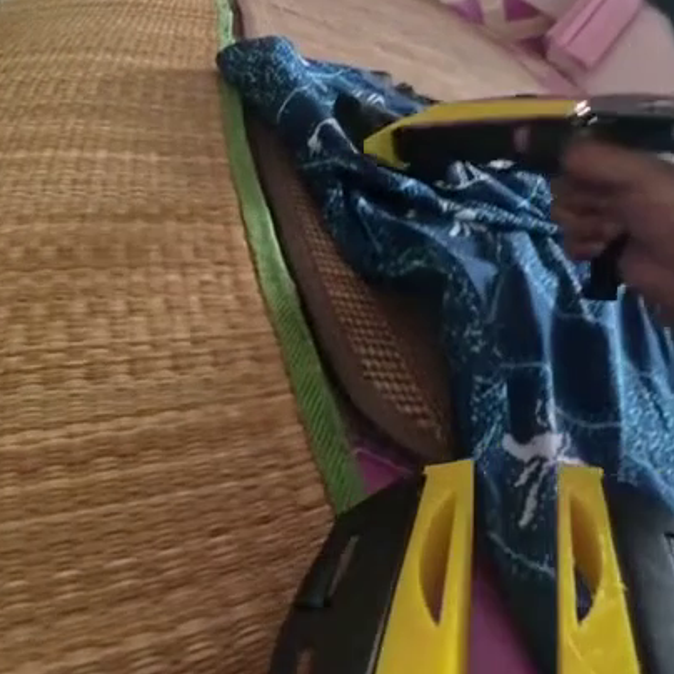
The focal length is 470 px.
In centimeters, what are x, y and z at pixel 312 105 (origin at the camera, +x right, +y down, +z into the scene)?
(-3.6, -22.1, 44.9)

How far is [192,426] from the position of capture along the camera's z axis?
0.245 meters

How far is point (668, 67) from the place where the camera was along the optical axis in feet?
6.148

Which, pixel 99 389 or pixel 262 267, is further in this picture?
pixel 262 267

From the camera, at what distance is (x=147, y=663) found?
16.0 centimetres

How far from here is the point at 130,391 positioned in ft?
0.813

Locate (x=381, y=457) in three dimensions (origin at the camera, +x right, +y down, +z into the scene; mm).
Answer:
(24, 69, 270)

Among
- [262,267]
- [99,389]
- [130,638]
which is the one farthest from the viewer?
[262,267]

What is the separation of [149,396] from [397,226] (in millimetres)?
232

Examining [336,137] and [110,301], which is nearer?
[110,301]

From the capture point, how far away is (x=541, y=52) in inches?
99.99

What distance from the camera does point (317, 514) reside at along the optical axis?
22.8 cm

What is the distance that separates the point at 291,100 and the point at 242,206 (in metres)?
0.149

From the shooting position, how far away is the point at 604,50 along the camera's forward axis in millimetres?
2174

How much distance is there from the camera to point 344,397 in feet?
0.979

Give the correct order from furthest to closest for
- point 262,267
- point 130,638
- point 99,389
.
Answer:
point 262,267, point 99,389, point 130,638

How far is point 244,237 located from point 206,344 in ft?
0.356

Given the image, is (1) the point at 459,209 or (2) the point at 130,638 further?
(1) the point at 459,209

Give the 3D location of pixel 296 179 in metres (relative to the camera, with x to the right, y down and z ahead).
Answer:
(-0.043, -0.144, 0.443)

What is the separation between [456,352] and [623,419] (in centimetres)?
14.7

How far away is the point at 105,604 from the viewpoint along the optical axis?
0.172 meters

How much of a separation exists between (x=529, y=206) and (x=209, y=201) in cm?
35.3

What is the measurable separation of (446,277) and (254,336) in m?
0.143
